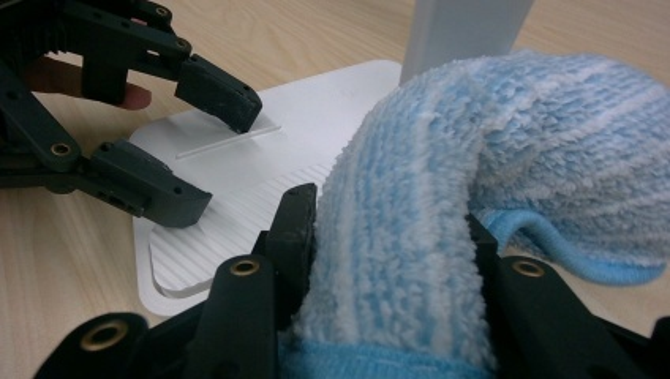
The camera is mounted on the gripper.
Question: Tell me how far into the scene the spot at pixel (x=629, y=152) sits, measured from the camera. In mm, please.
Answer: approximately 81mm

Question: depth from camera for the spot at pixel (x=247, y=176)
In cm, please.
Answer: approximately 16.5cm

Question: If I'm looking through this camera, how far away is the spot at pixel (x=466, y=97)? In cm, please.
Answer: approximately 8.3cm

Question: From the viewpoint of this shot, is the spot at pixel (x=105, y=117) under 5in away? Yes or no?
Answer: no

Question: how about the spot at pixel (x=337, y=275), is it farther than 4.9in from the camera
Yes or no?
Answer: no

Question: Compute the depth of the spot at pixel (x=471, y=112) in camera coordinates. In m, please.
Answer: approximately 0.082m

